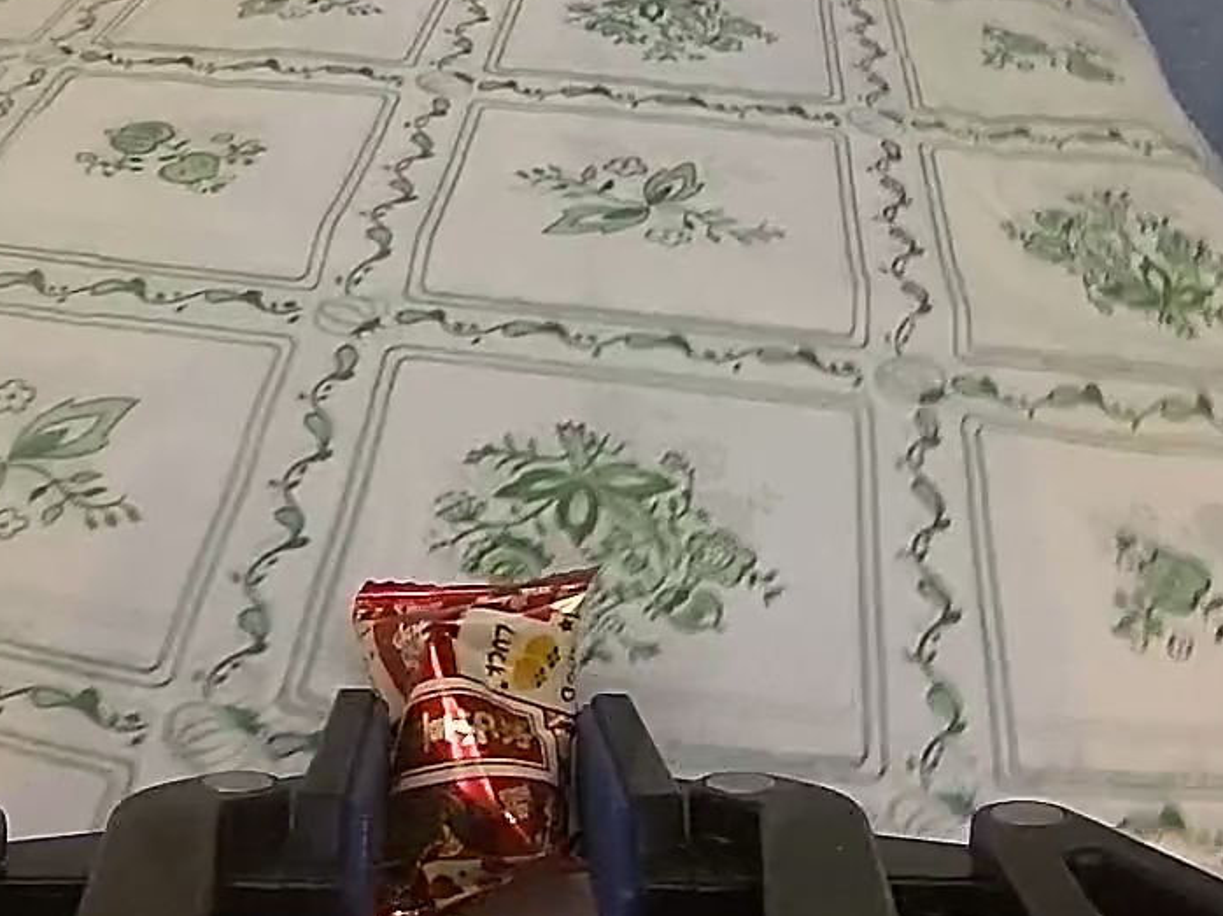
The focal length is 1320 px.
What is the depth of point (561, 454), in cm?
21.1
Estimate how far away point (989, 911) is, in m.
0.080
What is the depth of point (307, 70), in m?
0.300
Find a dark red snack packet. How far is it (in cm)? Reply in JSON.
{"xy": [470, 669], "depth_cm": 14.5}
